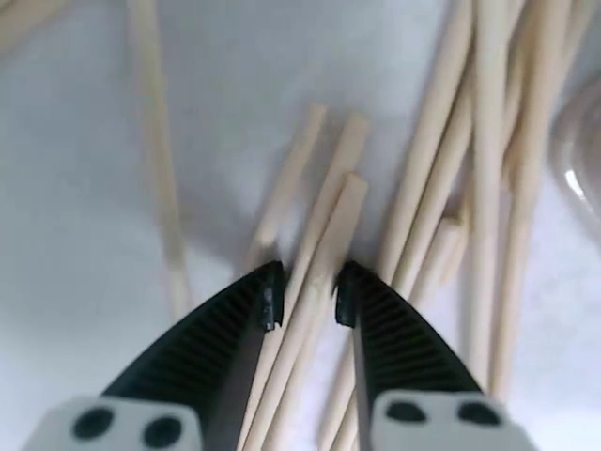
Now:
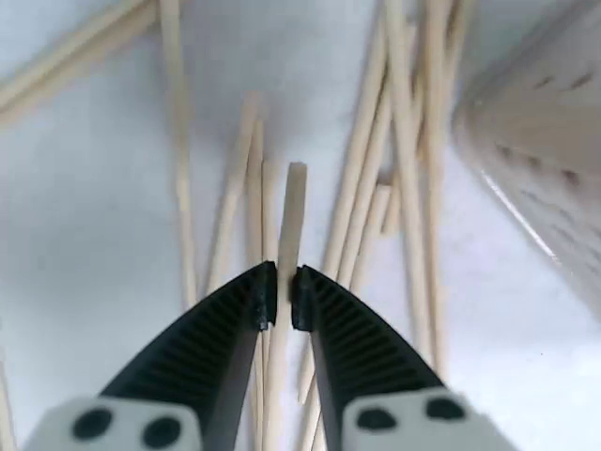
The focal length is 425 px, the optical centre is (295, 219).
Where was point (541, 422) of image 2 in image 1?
out of view
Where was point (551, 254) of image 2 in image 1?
out of view
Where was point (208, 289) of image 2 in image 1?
hidden
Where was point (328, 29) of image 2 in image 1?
out of view
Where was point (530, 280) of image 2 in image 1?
out of view
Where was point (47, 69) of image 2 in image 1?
out of view
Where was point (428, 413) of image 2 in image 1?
on the gripper
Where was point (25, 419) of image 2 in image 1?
out of view
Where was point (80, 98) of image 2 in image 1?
out of view
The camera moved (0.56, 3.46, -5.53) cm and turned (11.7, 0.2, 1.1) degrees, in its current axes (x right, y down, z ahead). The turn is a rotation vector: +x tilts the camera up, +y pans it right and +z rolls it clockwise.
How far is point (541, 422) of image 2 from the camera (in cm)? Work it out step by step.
Same point in image 1: out of view, so can't triangulate
Depth by eye ~ 19.4 cm
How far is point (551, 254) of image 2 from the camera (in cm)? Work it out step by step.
Same point in image 1: out of view, so can't triangulate
Depth by eye ~ 17.0 cm
